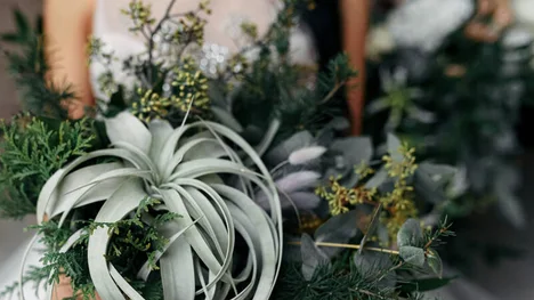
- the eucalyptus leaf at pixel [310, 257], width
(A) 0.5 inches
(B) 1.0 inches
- B
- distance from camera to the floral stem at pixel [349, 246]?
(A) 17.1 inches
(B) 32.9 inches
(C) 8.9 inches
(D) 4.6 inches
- B
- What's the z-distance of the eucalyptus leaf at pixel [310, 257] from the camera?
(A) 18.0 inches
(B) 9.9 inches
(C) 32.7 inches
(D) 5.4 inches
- C
